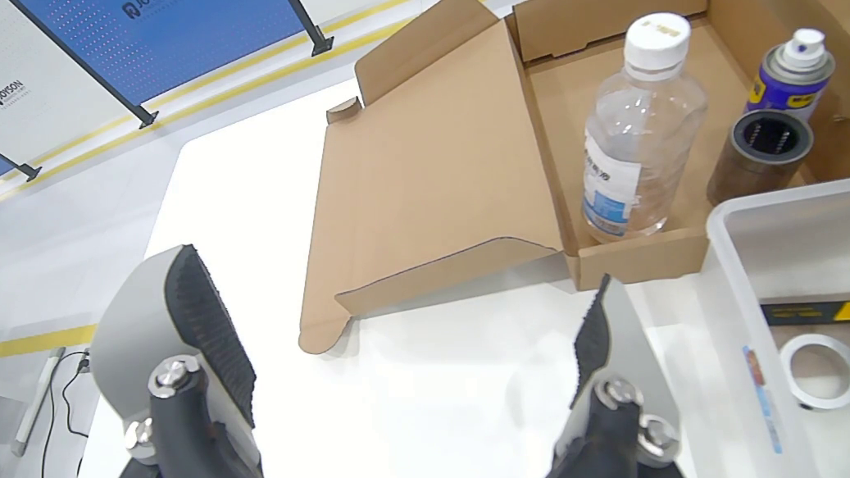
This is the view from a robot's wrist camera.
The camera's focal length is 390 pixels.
- Is the spray can at (796, 70)'s width bigger than 3 cm? (Y/N)
- Y
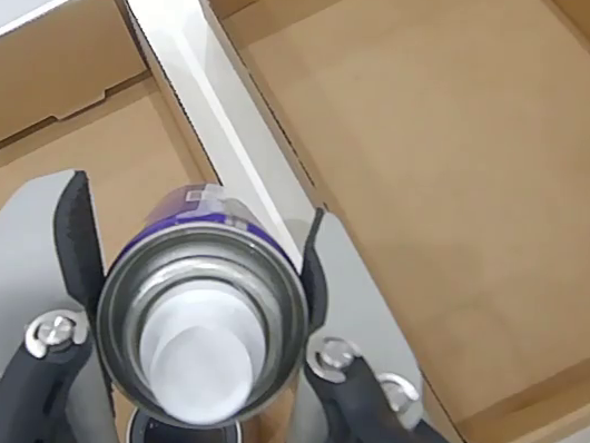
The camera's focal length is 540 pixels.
- Is the white cap at (203, 340)'s width bigger than 1 cm? (Y/N)
- Y
